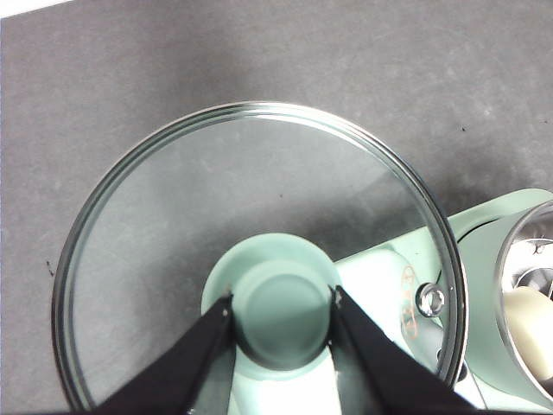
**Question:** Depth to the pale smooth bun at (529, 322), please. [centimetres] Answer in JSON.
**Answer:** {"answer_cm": 28}

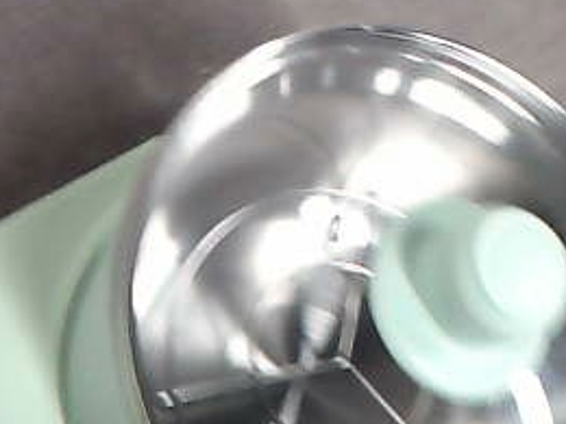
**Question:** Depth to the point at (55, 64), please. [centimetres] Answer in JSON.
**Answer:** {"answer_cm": 39}

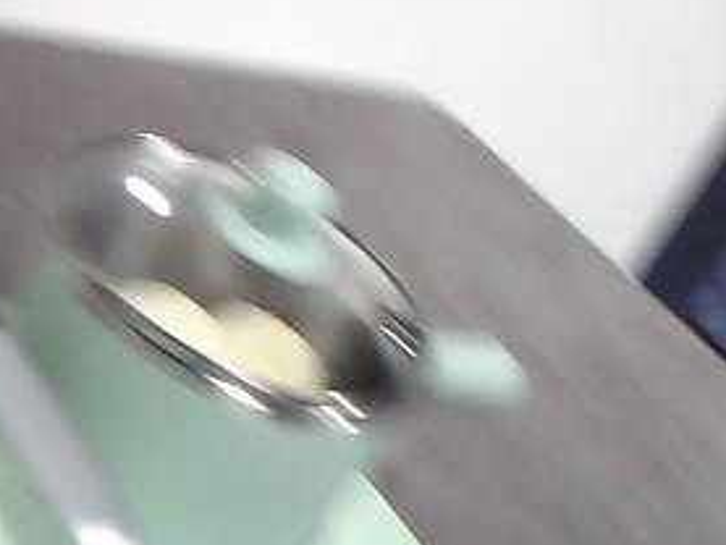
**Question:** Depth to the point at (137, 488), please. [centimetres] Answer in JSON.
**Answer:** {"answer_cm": 41}

